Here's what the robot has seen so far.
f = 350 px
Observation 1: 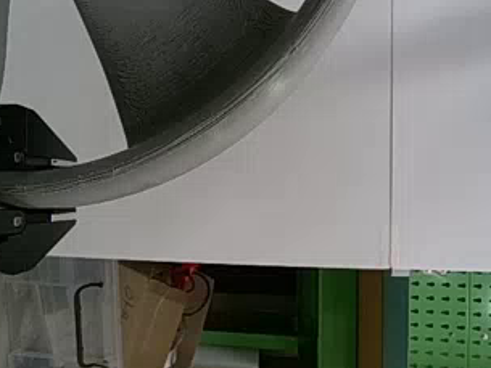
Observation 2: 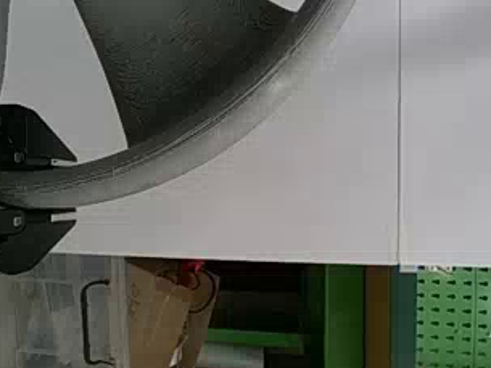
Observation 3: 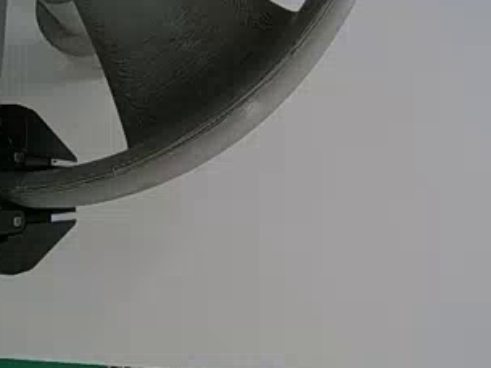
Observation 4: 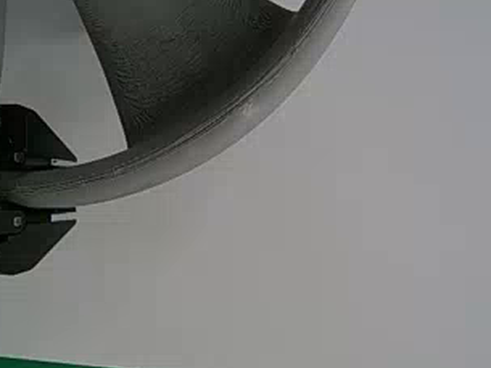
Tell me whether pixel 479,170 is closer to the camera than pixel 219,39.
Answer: No
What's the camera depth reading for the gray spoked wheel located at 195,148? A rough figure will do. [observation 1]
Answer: 11 cm
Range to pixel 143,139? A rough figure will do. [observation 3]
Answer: 13 cm
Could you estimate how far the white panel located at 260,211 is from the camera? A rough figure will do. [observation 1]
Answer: 43 cm
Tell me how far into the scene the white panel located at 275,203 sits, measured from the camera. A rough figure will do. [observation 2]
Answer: 43 cm
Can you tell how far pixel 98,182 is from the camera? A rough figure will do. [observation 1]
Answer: 11 cm
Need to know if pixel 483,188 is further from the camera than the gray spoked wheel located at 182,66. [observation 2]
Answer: Yes
